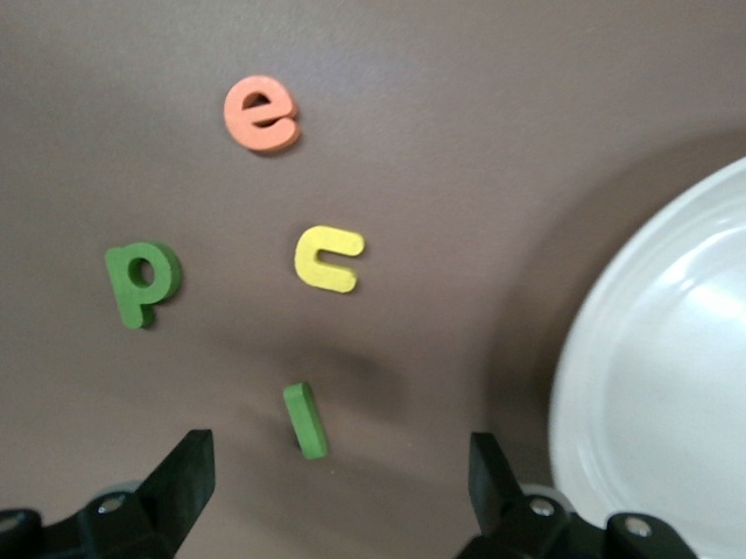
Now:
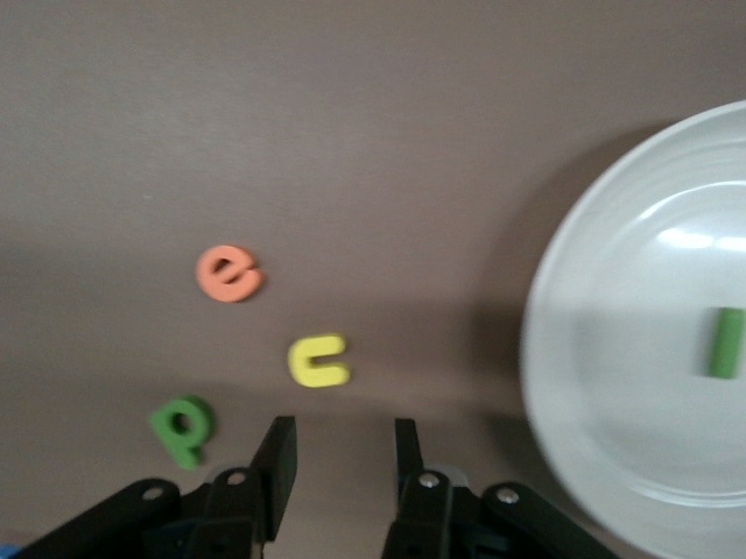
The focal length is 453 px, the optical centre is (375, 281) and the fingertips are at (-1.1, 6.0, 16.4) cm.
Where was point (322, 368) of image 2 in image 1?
[327, 267]
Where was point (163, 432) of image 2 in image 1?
[118, 276]
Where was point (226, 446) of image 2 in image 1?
[185, 317]
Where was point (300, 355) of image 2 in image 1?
[308, 243]
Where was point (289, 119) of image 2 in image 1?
out of view
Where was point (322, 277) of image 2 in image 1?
[365, 161]
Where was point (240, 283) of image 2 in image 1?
[270, 132]
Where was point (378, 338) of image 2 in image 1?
[402, 256]
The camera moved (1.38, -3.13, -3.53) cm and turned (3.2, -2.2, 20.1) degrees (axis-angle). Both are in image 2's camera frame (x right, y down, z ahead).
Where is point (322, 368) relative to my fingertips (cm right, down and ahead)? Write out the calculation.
Match in image 1: (327, 267)
Lens distortion: small
With the camera's turn undone = (327, 267) rotated by (-3.2, 2.2, -20.1) degrees = (347, 306)
Shift in y = 306 − 368 = -62 px
Pixels from centre = 306 − 281 = 25 px
Depth = (focal length × move down − pixels from centre × move ahead) ÷ shift = (453 × (-3.13) − 25 × (-3.53)) ÷ (-62) = (-1417.89 − (-88.25)) ÷ (-62) = -1329.64 ÷ (-62) = 21.4 cm
Right of the camera = (x − centre x) × depth ÷ focal length = (322 − 375) × 21.4 ÷ 453 = -2.5 cm
Down from the camera = (y − centre y) × depth ÷ focal length = (368 − 281) × 21.4 ÷ 453 = 4.1 cm
Offset = (right, down, depth) − fingertips = (-2.5, 4.1, 21.4) − (-1.1, 6.0, 16.4) = (-1.4, -1.9, 5.0) cm
Between the fingers? no
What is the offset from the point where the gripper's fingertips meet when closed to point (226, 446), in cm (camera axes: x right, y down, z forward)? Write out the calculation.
Match in image 1: (185, 317)
Lens distortion: small
With the camera's turn undone = (185, 317) rotated by (-3.2, 2.2, -20.1) degrees = (231, 401)
Shift in y = 401 − 446 = -45 px
Pixels from centre = 401 − 281 = 120 px
Depth = (focal length × move down − pixels from centre × move ahead) ÷ shift = (453 × (-3.13) − 120 × (-3.53)) ÷ (-45) = (-1417.89 − (-423.6)) ÷ (-45) = -994.29 ÷ (-45) = 22.1 cm
Right of the camera = (x − centre x) × depth ÷ focal length = (226 − 375) × 22.1 ÷ 453 = -7.3 cm
Down from the camera = (y − centre y) × depth ÷ focal length = (446 − 281) × 22.1 ÷ 453 = 8.0 cm
Offset = (right, down, depth) − fingertips = (-7.3, 8.0, 22.1) − (-1.1, 6.0, 16.4) = (-6.2, 2.0, 5.7) cm
Between the fingers? no
